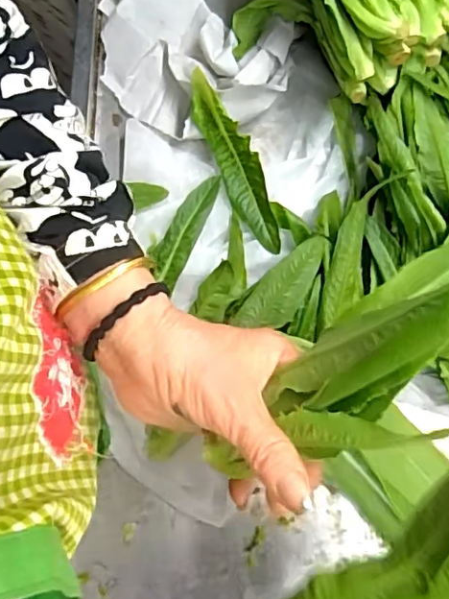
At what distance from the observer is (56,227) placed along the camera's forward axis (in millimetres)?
308

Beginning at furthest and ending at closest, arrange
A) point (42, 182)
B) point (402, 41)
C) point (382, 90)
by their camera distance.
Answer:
point (382, 90) > point (402, 41) > point (42, 182)

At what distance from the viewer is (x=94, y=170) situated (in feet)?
1.098

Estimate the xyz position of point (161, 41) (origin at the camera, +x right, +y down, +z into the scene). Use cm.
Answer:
(-6.3, -25.5, 52.0)

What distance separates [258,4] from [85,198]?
0.978 ft

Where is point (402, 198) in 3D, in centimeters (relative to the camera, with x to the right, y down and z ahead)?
(13.9, -8.0, 42.3)

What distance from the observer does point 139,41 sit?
20.43 inches

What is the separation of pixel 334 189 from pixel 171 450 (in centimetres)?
25.1

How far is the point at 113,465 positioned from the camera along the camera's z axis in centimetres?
45.8

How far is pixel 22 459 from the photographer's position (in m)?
0.284

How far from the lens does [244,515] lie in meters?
0.450

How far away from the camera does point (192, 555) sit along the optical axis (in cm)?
44.8

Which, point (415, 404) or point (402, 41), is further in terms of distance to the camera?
point (415, 404)

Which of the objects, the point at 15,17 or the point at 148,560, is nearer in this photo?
the point at 15,17

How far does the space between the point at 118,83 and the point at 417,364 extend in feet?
1.300

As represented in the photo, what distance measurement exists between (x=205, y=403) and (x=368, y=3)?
0.327m

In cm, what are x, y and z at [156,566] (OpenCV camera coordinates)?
(-4.7, 18.4, 44.8)

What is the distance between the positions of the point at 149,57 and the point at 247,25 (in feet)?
0.334

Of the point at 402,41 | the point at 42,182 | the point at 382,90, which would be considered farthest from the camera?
the point at 382,90

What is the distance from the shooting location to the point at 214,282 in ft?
1.491

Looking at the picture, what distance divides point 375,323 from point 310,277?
168mm

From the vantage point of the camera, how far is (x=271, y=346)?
12.93 inches

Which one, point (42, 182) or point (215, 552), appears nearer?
point (42, 182)
